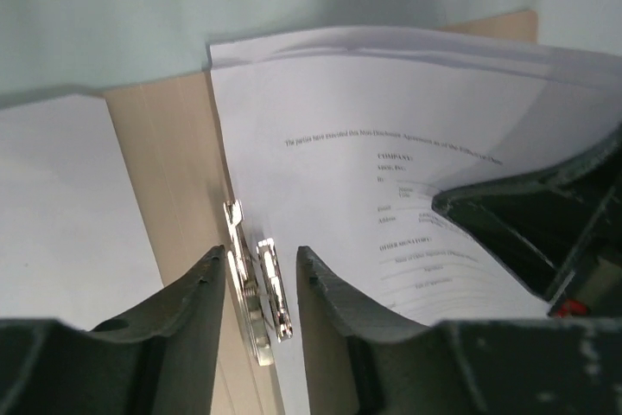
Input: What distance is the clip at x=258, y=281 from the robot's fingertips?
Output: Approximately 10.4 centimetres
